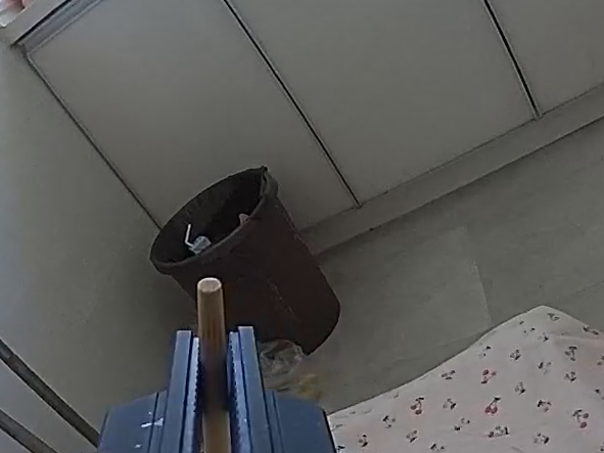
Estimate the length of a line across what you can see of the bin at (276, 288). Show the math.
Actual size ≈ 31.9 cm
Opposite edges: (199, 193), (275, 339)
Size in pixels = sqrt((275 - 199)^2 + (339 - 193)^2) = 165 px
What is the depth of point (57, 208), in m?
1.107
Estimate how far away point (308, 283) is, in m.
1.105
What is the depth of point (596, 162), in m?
1.018
